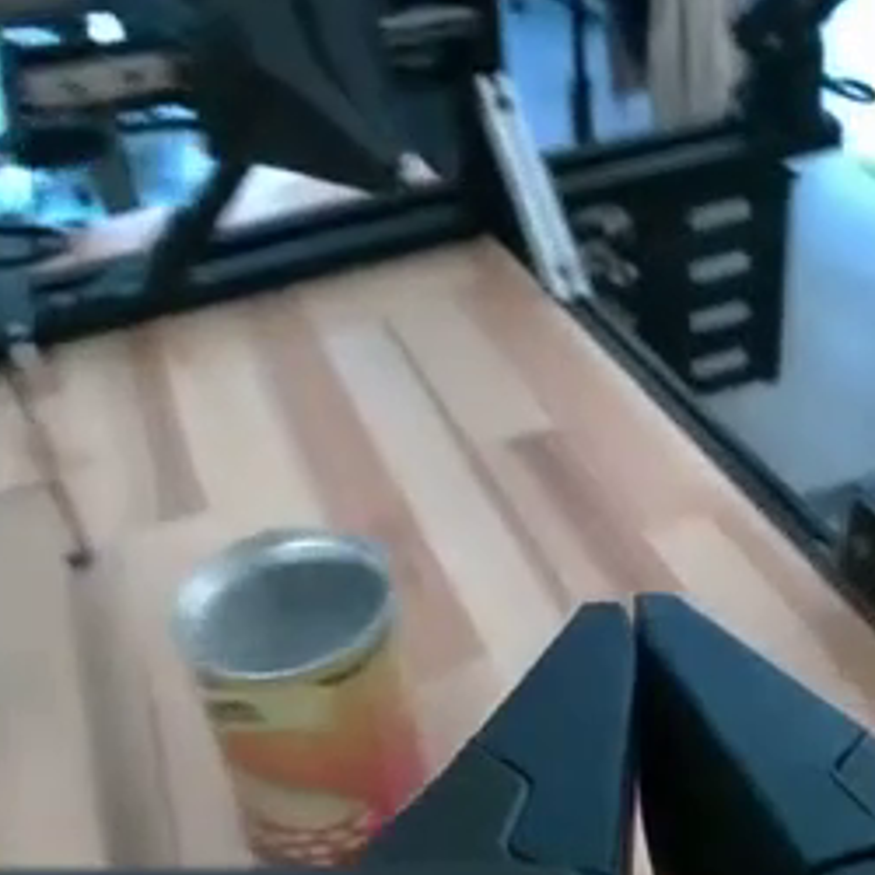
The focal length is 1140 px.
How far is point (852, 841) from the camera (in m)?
0.061
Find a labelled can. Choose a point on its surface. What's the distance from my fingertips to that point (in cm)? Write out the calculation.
Where the fingertips would meet: pixel (623, 647), depth: about 11.0 cm
Labelled can: pixel (285, 610), depth: about 34.3 cm
Forward = object depth - fingertip depth = 34.3 - 11.0 = 23.3 cm
Right of the fingertips: about -8.1 cm
Down from the fingertips: about 3.0 cm
Total distance = sqrt(forward^2 + right^2 + down^2) = sqrt(23.3^2 + (-8.1)^2 + 3.0^2) = 24.8 cm
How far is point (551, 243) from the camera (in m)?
0.707
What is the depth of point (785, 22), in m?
0.787
